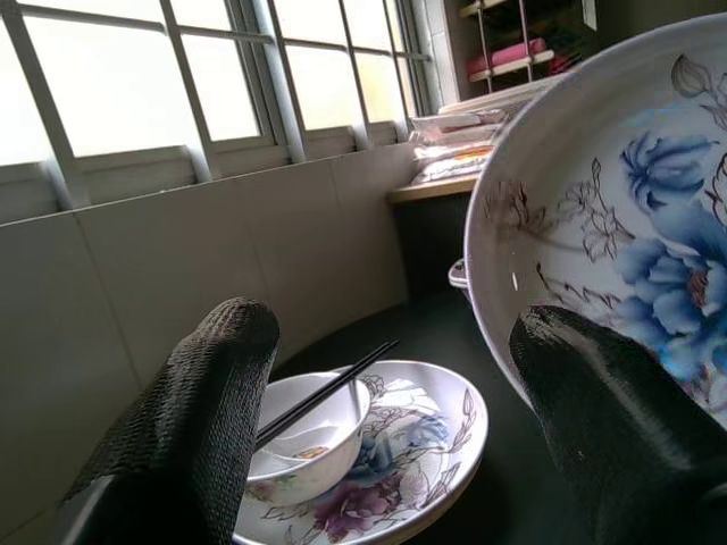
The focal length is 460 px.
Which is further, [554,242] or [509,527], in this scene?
[509,527]

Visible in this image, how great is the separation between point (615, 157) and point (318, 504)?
0.290m

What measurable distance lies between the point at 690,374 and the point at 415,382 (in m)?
0.277

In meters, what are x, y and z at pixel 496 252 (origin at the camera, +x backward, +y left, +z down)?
(-0.196, -0.055, -0.008)

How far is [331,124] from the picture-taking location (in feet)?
2.911

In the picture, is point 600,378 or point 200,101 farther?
point 200,101

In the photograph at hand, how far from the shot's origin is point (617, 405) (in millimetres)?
66

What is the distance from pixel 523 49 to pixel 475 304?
1.126 metres

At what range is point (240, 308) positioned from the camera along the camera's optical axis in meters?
0.095

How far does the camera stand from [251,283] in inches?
23.32

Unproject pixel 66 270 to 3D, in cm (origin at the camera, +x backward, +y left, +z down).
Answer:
(-41.6, 27.1, 0.0)

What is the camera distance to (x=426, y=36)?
116.1 centimetres

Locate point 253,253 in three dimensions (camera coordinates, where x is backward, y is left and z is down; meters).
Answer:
(-0.600, 0.146, -0.023)

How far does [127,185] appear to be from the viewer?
555mm

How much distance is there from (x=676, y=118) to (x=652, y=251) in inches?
2.07

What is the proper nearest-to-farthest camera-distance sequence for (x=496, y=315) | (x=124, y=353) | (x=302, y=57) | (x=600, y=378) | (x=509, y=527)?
(x=600, y=378)
(x=496, y=315)
(x=509, y=527)
(x=124, y=353)
(x=302, y=57)

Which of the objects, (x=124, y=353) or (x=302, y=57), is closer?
(x=124, y=353)

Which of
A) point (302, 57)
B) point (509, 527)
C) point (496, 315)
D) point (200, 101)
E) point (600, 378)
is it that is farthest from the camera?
point (302, 57)

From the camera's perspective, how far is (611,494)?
6.7cm

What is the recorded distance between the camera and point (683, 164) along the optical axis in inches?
6.92

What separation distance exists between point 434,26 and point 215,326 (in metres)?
1.241

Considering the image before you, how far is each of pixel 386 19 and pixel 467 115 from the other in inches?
13.93

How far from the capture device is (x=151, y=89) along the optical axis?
1.926 feet
